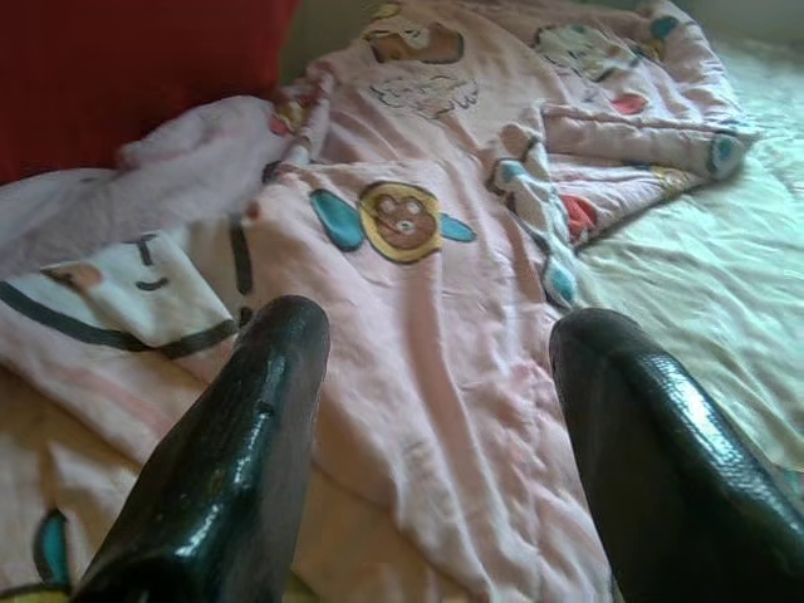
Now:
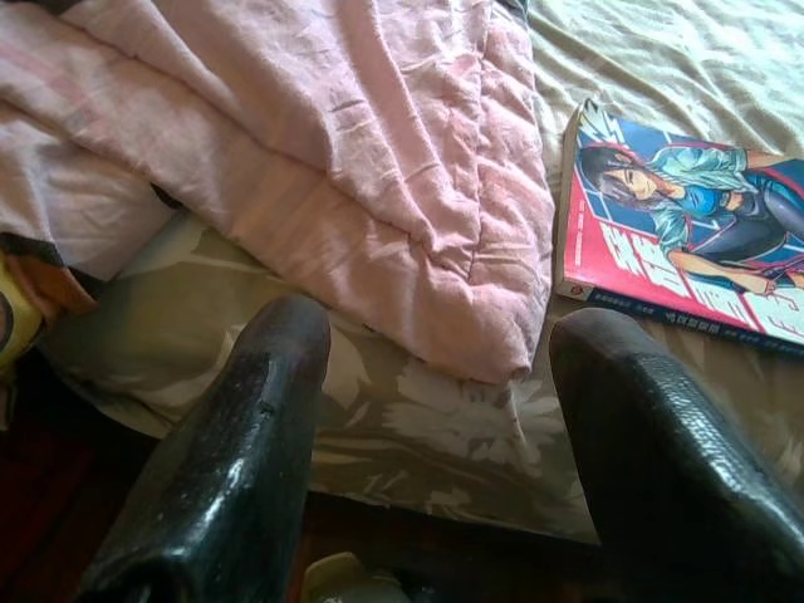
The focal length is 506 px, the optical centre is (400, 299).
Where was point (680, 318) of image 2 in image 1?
out of view
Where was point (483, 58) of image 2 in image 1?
[535, 365]
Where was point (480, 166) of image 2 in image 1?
[536, 499]
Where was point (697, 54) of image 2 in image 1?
[735, 344]
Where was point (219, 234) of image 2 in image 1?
hidden
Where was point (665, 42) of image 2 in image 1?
[703, 330]
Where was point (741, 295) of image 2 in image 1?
out of view
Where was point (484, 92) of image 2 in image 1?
[537, 405]
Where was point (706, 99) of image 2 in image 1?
[752, 400]
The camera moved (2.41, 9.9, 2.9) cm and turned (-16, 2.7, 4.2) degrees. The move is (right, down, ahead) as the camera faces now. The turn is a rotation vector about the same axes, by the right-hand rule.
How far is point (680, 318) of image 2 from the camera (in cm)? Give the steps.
In image 1: out of view, so can't triangulate
Depth ≈ 26.2 cm
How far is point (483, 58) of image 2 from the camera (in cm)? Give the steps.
In image 1: (535, 365)
Lens distortion: small
Without the rotation = (535, 365) rotated by (16, -2.7, -4.2) degrees = (510, 214)
Shift in y = 214 − 58 = 156 px
Pixels from centre = 214 − 299 = -85 px
Depth = (focal length × move down − pixels from centre × move ahead) / shift = (506 × 9.9 − (-85) × 2.9) / 156 = (5009.4 − (-246.5)) / 156 = 5255.9 / 156 = 33.7 cm
